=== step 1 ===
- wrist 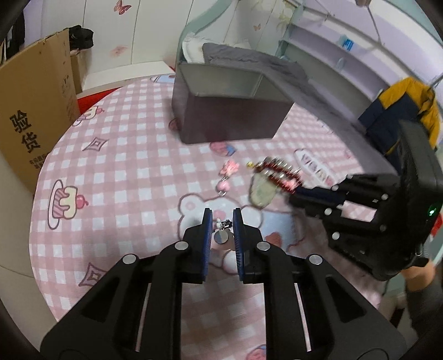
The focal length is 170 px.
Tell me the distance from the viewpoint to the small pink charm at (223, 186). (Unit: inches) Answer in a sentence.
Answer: Looking through the camera, the small pink charm at (223, 186) is about 6.5 inches away.
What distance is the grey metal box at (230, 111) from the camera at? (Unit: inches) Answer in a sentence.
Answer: The grey metal box at (230, 111) appears at a camera distance of 7.0 inches.
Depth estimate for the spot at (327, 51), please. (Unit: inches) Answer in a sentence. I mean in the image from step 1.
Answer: The range from the camera to the spot at (327, 51) is 43.2 inches.
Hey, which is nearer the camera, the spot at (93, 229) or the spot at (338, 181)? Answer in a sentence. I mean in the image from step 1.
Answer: Comparing the spot at (93, 229) with the spot at (338, 181), the nearer to the camera is the spot at (93, 229).
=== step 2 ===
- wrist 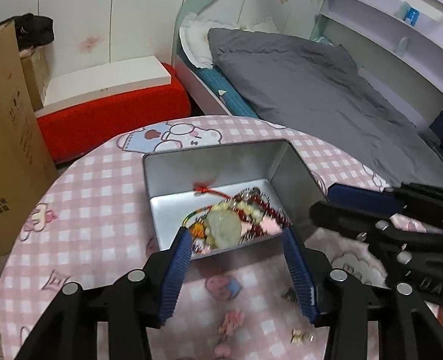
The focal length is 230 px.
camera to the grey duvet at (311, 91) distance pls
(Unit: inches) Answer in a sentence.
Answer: The scene depth at the grey duvet at (311, 91) is 35.6 inches.
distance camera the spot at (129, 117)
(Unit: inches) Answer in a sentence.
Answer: From the lens, the spot at (129, 117) is about 39.4 inches away.
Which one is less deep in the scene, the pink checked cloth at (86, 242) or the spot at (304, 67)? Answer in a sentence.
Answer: Depth-wise, of the pink checked cloth at (86, 242) and the spot at (304, 67), the nearer is the pink checked cloth at (86, 242).
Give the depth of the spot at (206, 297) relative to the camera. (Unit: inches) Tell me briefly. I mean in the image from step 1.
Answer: The spot at (206, 297) is at a depth of 4.1 inches.
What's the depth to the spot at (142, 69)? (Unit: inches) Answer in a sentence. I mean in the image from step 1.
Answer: As far as I can tell, the spot at (142, 69) is 37.2 inches from the camera.
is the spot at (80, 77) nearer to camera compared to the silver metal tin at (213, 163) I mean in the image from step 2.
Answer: no
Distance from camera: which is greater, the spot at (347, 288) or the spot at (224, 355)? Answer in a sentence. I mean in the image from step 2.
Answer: Ranking the spot at (347, 288) and the spot at (224, 355) by depth, the farther comes out as the spot at (224, 355).
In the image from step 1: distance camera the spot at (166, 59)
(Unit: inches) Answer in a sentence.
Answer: The range from the camera to the spot at (166, 59) is 43.9 inches.
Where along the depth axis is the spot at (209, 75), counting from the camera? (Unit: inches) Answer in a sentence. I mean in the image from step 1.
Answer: The camera is separated from the spot at (209, 75) by 8.7 inches.
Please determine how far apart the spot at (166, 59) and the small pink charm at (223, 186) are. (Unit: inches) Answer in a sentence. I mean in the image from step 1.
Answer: From the spot at (166, 59) to the small pink charm at (223, 186) it is 54.8 inches.
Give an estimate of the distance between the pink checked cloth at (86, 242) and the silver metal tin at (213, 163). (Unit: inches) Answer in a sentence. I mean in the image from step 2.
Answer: Measured point to point, the pink checked cloth at (86, 242) and the silver metal tin at (213, 163) are 5.7 inches apart.
